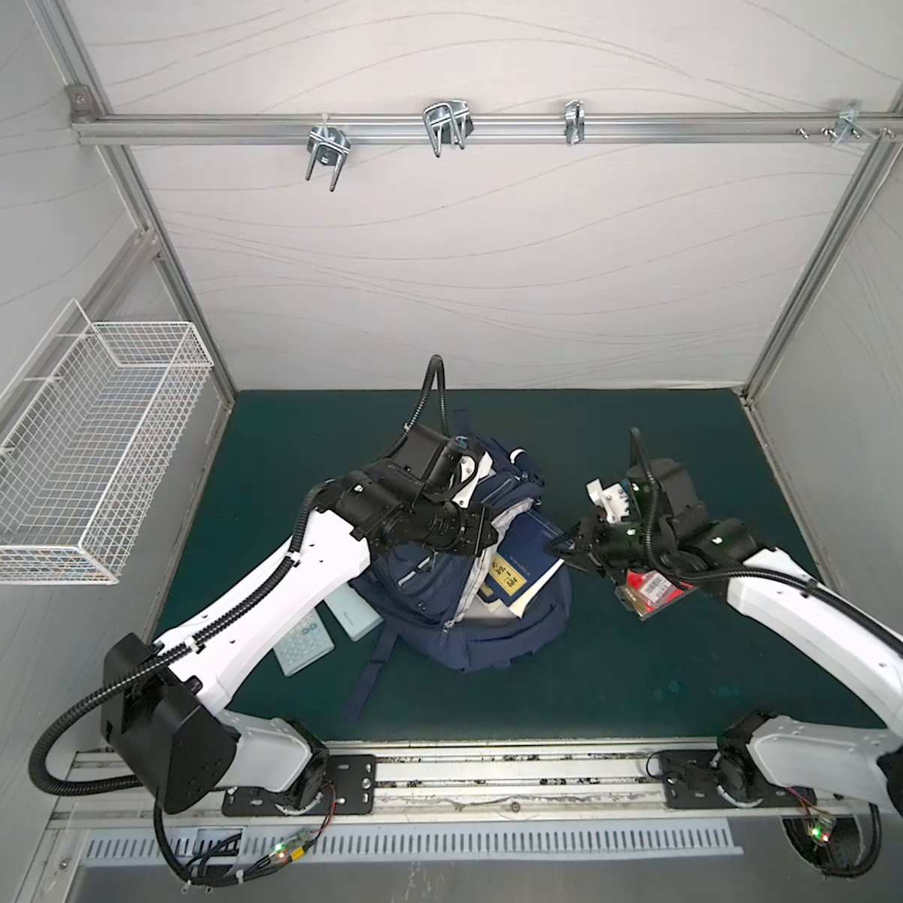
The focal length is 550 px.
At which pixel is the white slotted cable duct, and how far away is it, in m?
(536, 837), 0.720 m
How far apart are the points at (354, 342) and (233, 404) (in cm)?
32.3
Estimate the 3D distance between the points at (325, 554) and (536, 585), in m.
0.333
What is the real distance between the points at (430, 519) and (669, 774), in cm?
50.2
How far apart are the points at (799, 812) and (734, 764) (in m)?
0.183
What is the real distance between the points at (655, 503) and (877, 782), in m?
0.309
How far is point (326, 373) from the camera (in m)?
1.224
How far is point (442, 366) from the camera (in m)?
0.676
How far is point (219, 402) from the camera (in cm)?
124.5
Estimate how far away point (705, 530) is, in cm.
63.3
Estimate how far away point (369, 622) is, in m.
0.882
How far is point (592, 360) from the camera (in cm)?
120.3
